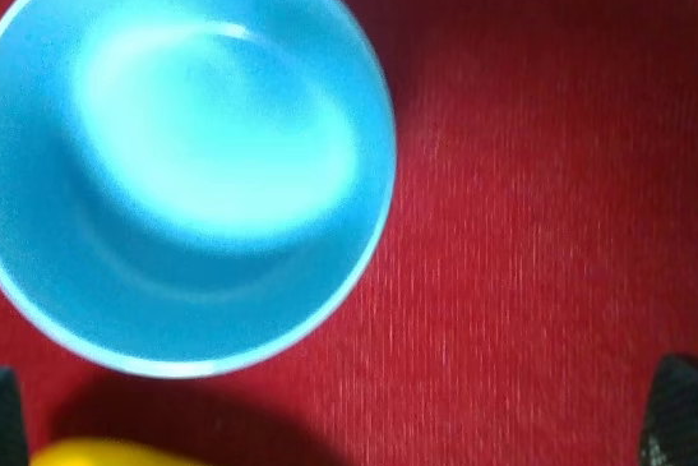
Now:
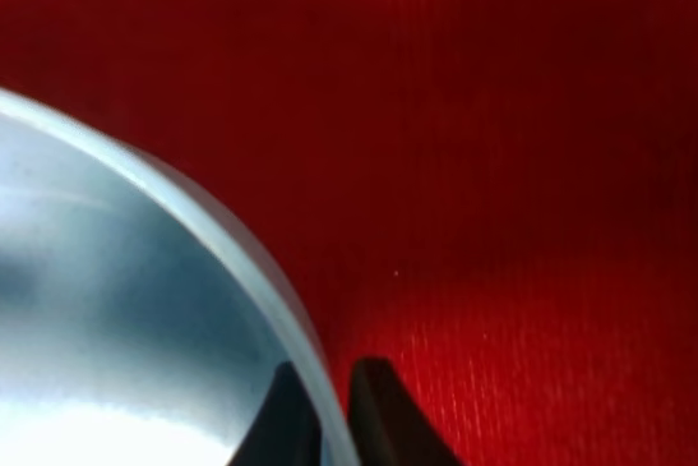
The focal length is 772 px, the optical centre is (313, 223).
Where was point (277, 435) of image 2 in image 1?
on the gripper
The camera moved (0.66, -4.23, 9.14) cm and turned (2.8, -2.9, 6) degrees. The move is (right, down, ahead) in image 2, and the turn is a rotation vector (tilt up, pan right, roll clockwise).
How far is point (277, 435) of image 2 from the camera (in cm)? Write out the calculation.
Match in image 1: it moves with the camera, so can't triangulate
Depth ≈ 9.6 cm
